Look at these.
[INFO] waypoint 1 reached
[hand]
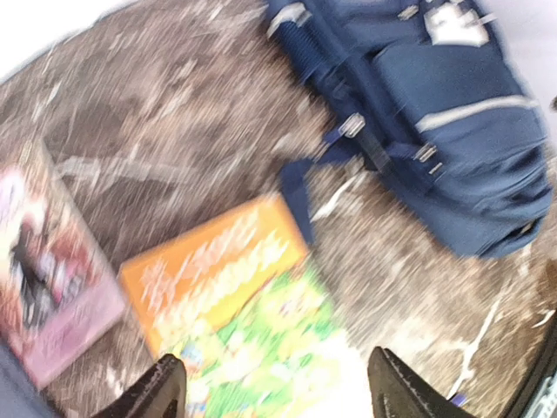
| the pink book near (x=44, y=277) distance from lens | 19.7cm |
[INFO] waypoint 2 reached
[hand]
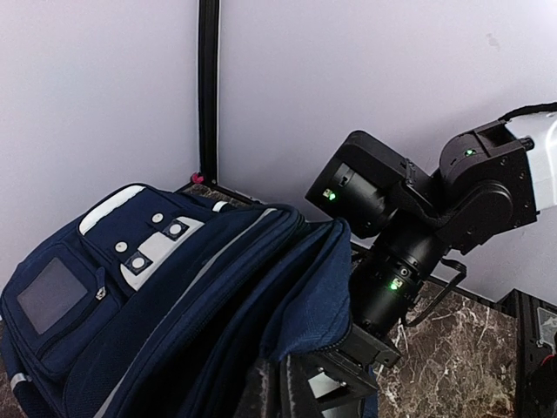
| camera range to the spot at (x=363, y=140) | 21.0cm |
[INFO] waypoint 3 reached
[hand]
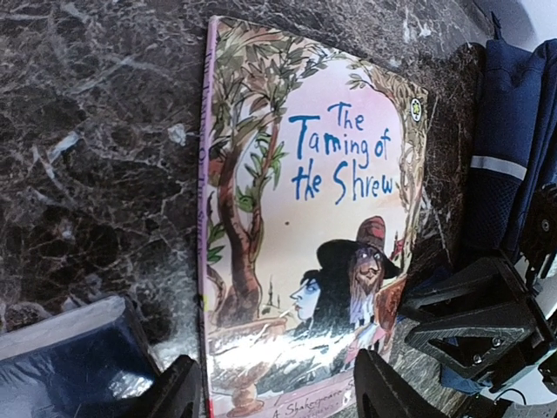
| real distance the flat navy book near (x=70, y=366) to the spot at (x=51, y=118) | 7.3cm |
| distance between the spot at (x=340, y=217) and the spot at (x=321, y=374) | 8.7cm |
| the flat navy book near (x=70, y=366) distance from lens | 6.5cm |
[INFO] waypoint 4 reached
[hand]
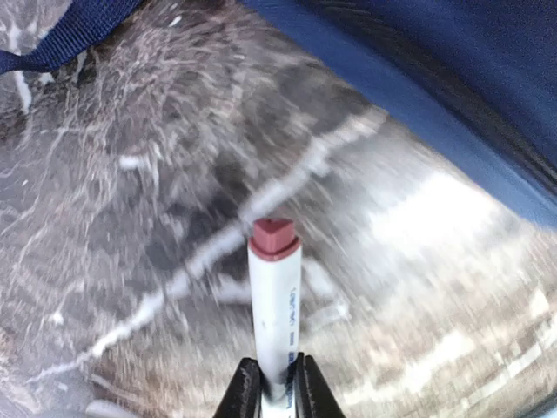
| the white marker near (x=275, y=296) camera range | 6.9cm |
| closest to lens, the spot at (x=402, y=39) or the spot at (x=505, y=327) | the spot at (x=402, y=39) |
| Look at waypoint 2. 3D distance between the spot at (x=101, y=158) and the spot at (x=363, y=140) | 43.4cm |
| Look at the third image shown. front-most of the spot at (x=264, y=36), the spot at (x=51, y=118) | the spot at (x=51, y=118) |
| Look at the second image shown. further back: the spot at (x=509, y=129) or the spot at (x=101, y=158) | the spot at (x=101, y=158) |
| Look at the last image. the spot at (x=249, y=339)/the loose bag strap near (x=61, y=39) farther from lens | the spot at (x=249, y=339) |
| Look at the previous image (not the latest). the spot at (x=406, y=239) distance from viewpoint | 16.2cm |
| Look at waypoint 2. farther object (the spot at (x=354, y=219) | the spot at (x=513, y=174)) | the spot at (x=354, y=219) |
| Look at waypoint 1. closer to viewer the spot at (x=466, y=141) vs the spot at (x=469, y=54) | the spot at (x=466, y=141) |
